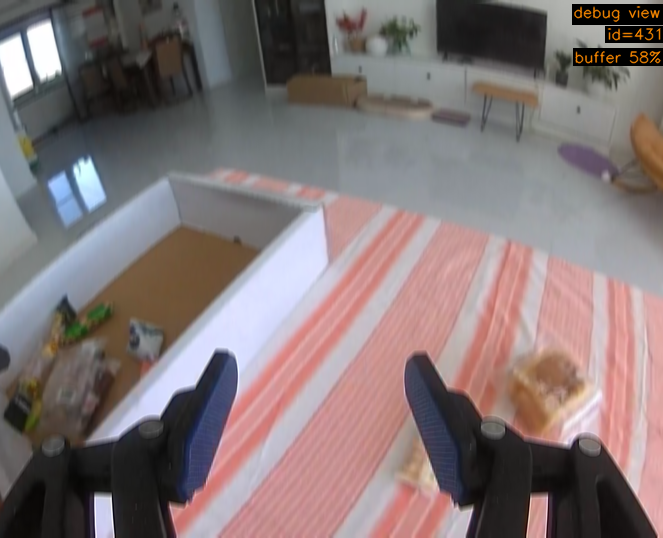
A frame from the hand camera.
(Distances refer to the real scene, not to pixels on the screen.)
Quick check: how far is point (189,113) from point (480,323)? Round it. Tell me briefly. The straight-line distance between point (189,113) and point (480,323) is 12 feet.
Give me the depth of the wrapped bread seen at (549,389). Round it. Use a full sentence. The distance between the camera and the wrapped bread seen at (549,389) comes out to 1 foot.
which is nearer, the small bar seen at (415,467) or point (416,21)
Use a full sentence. The small bar seen at (415,467) and point (416,21) differ in depth, and the closer of them is the small bar seen at (415,467).
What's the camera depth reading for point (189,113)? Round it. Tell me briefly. Point (189,113) has a depth from the camera of 10 feet.
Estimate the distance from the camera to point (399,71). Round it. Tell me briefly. Point (399,71) lies at roughly 8 feet from the camera.
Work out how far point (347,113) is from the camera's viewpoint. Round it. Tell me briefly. The camera sees point (347,113) at a depth of 8 feet.
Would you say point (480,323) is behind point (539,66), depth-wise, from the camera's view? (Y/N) N
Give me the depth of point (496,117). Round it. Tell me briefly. From the lens, point (496,117) is about 7 feet away.
